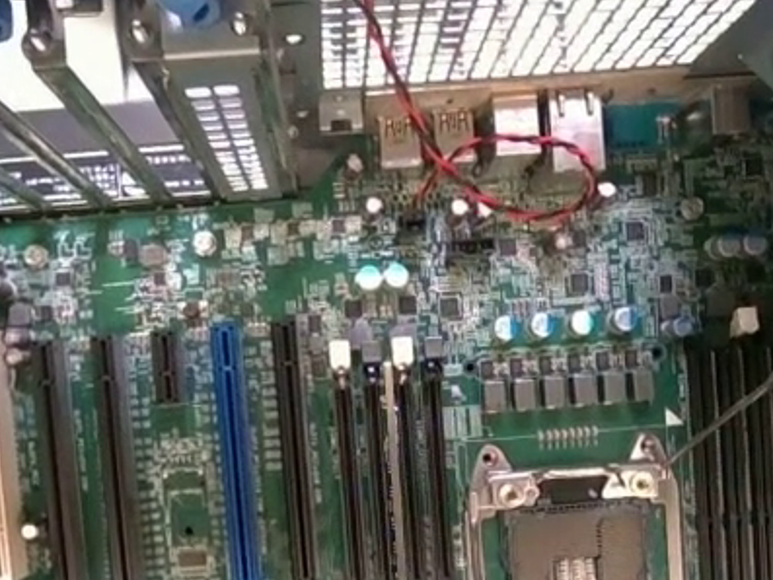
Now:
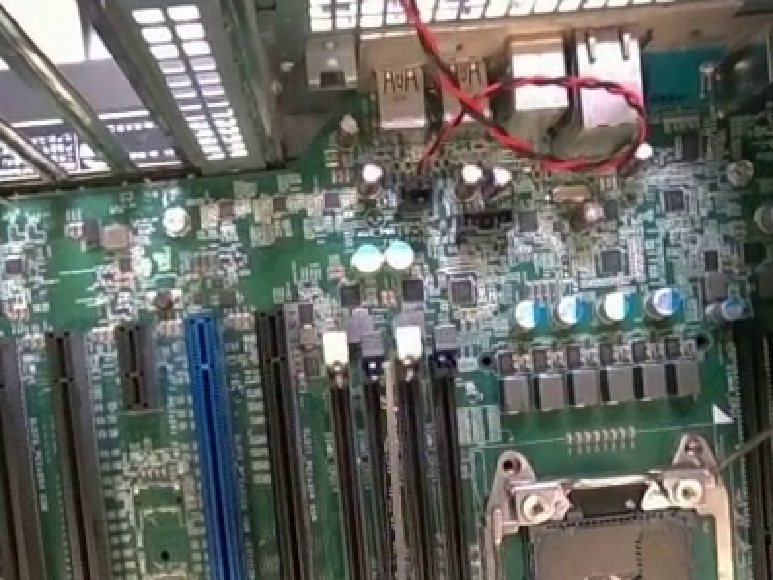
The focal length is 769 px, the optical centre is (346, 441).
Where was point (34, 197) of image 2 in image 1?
[81, 219]
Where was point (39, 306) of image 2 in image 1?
[85, 313]
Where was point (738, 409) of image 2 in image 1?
[687, 413]
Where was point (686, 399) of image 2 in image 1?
[642, 404]
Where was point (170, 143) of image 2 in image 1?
[200, 174]
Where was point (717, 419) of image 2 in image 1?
[669, 421]
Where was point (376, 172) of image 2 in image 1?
[378, 204]
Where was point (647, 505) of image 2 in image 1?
[607, 494]
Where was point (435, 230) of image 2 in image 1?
[427, 253]
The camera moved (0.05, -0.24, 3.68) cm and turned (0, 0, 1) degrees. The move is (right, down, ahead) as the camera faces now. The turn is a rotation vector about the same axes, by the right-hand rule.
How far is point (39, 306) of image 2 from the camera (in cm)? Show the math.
Match in image 1: (85, 313)
Lens distortion: small
With the camera's turn undone = (85, 313) rotated by (0, 0, -1) degrees = (83, 318)
Parallax in x = 83 - 39 = 44 px
Pixels from centre = 83 - 346 = -263 px
Depth = (focal length * move right - pixels from centre * move ahead) / parallax = (769 * 0.05 - (-263) * 3.68) / 44 = (38.45 - (-967.84)) / 44 = 1006.29 / 44 = 22.9 cm
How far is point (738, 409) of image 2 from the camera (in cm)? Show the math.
Match in image 1: (687, 413)
Lens distortion: small
With the camera's turn undone = (687, 413) rotated by (0, 0, -1) degrees = (686, 407)
Parallax in x = 686 - 738 = -52 px
Pixels from centre = 686 - 346 = 340 px
Depth = (focal length * move right - pixels from centre * move ahead) / parallax = (769 * 0.05 - 340 * 3.68) / (-52) = (38.45 - 1251.2) / (-52) = -1212.75 / (-52) = 23.3 cm
